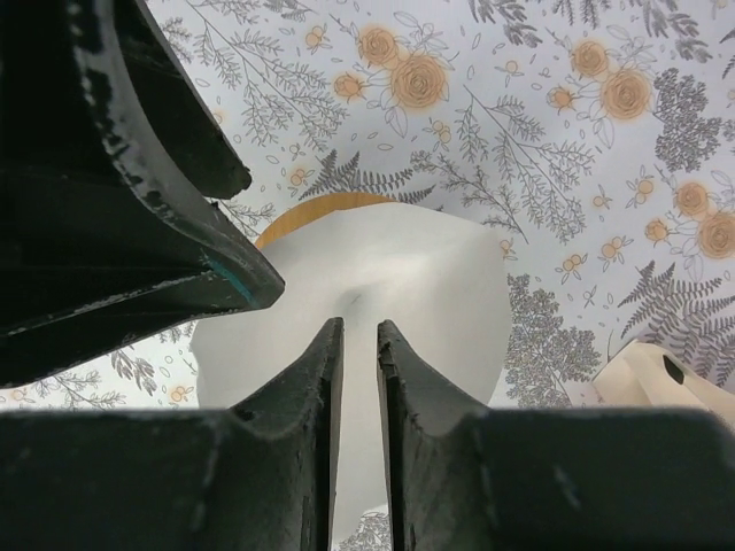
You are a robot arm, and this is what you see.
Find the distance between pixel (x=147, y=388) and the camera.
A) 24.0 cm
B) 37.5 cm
B

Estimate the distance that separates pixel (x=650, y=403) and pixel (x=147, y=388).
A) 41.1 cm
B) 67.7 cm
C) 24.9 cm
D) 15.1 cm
A

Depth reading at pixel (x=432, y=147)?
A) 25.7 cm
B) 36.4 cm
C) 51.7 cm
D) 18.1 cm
B

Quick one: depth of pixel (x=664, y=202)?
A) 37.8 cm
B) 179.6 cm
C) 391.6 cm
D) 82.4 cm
A

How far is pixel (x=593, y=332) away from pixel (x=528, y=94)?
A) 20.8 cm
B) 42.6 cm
A

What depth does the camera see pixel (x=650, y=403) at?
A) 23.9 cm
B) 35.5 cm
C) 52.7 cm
B

